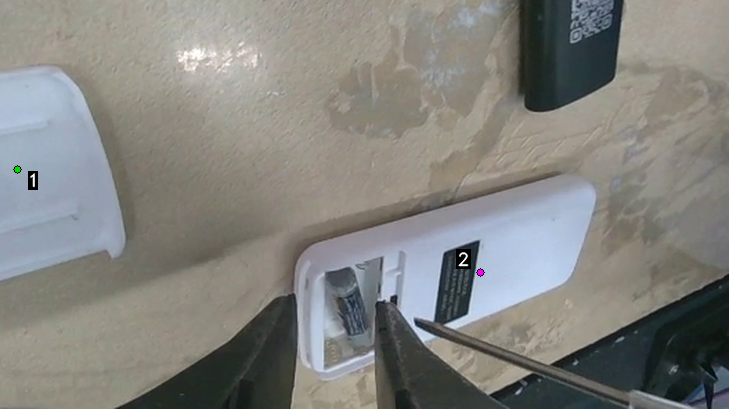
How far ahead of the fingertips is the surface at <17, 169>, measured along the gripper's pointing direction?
0.9 centimeters
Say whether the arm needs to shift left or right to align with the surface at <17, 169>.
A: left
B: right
A
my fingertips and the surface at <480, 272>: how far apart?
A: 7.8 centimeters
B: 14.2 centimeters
A
